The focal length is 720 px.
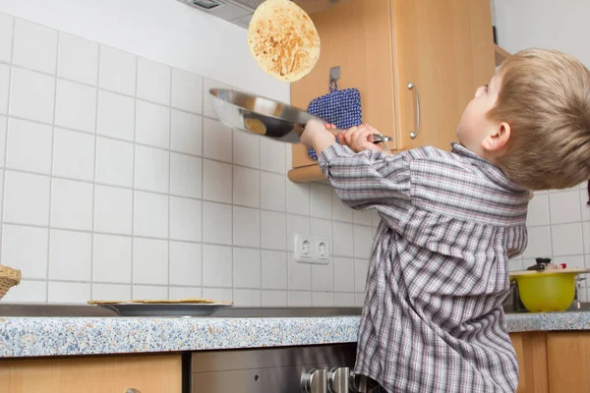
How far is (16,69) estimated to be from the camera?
1.51 m

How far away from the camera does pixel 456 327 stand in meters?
1.17

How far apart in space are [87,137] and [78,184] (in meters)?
0.11

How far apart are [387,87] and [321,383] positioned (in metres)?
1.08

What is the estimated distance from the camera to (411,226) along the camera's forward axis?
3.80 feet

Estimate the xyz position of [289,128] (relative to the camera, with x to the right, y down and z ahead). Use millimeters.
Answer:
(-12, -155, 1633)

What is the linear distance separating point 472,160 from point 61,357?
2.40 feet

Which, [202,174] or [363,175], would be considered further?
[202,174]

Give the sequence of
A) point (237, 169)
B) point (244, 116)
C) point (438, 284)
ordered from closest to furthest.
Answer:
point (438, 284)
point (244, 116)
point (237, 169)

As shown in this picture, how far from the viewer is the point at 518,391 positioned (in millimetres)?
1709

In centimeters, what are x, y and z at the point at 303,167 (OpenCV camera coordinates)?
(2, -9, 213)

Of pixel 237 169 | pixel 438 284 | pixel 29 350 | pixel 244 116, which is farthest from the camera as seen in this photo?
pixel 237 169

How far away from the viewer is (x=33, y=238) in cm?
149

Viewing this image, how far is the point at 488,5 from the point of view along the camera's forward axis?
95.8 inches

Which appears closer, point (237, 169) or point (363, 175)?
point (363, 175)

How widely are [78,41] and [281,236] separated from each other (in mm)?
795

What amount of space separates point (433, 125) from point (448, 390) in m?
1.05

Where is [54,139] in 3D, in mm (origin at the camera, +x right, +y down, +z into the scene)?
(-521, -125, 1558)

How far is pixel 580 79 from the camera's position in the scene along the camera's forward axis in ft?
3.72

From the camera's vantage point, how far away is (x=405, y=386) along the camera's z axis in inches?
44.4

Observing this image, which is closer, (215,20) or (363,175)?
(363,175)

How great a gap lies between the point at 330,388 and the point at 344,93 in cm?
109

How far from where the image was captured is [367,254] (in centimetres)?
238
